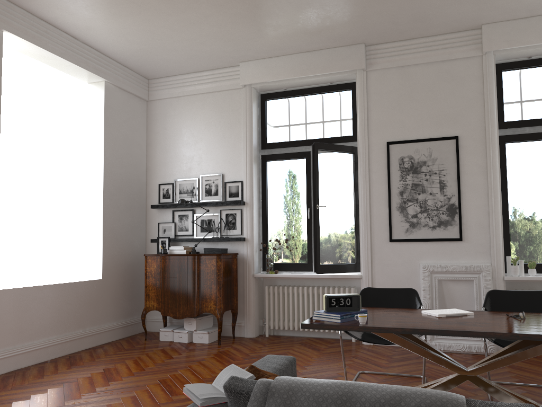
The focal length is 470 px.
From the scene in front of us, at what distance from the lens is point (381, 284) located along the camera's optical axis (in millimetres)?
6147

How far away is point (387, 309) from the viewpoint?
4026 mm

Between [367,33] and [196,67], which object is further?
[196,67]

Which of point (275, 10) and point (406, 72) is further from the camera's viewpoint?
point (406, 72)

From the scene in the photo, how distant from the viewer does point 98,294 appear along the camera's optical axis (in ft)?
20.9

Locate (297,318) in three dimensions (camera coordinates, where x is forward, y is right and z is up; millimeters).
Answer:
(6647, 379, -1478)

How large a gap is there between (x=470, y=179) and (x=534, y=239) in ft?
3.53

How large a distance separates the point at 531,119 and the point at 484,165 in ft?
2.84

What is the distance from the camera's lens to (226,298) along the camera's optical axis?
6.40 metres

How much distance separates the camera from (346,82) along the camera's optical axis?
674 centimetres

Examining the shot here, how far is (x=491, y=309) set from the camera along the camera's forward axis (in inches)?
170

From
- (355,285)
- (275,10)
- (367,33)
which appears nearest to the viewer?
(275,10)

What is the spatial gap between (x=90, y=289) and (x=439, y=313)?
451cm

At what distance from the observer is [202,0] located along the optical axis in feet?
16.9

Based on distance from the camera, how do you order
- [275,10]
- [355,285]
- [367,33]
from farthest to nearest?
1. [355,285]
2. [367,33]
3. [275,10]

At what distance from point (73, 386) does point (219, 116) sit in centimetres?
423

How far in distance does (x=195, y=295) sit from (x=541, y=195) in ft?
15.1

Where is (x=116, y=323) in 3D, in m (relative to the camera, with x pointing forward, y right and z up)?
(6.68, -2.20, -1.55)

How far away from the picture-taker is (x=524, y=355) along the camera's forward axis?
3.17 meters

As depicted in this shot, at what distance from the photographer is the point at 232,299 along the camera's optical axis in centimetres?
656

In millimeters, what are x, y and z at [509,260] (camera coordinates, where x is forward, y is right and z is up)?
(5772, 2933, -580)

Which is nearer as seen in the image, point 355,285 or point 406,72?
point 406,72

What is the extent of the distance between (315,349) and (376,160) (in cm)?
258
